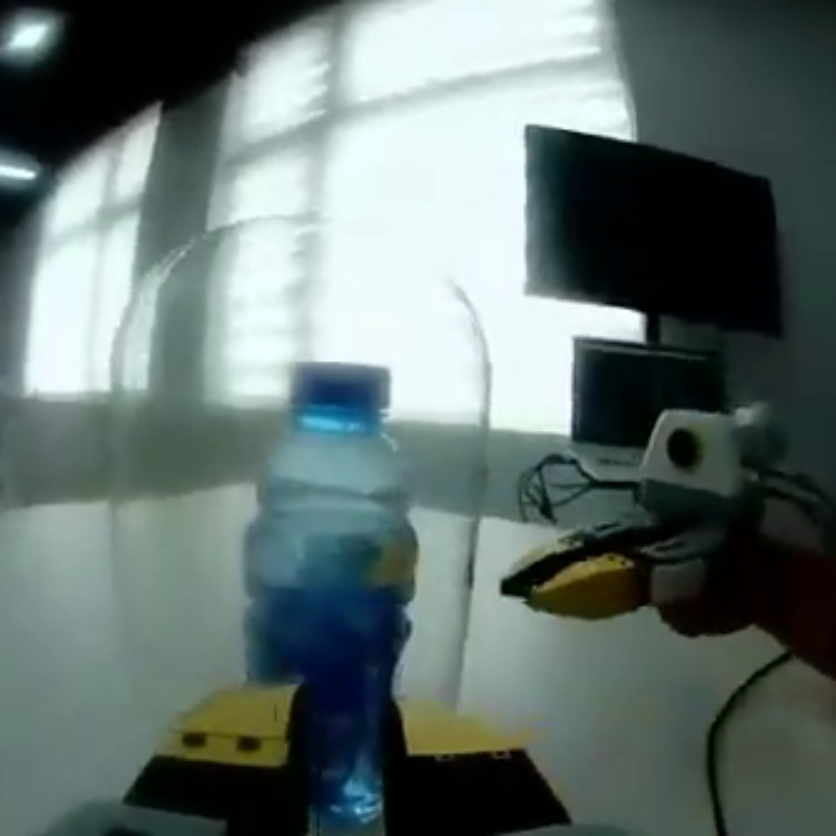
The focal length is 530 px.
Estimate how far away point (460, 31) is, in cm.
143.5
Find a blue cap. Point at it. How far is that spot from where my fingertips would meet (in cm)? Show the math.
Where the fingertips would meet: at (358, 666), depth ≈ 12.4 cm
Blue cap: at (325, 383), depth ≈ 19.1 cm
Ahead = object depth − fingertip depth = 19.1 − 12.4 = 6.7 cm
Right of the fingertips ≈ -1.3 cm
Down from the fingertips ≈ -8.0 cm
Total distance = √(ahead² + right² + down²) = √(6.7² + (-1.3)² + (-8.0)²) = 10.5 cm
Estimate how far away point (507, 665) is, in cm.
40.8
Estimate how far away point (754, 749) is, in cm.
24.8
